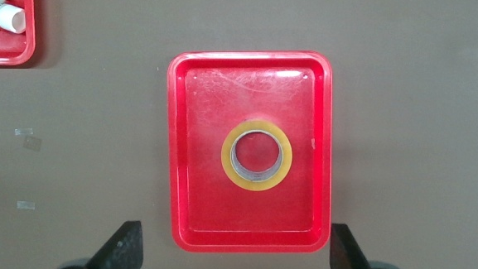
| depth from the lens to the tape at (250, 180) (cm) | 50.8 |
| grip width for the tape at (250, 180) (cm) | 11.0 |
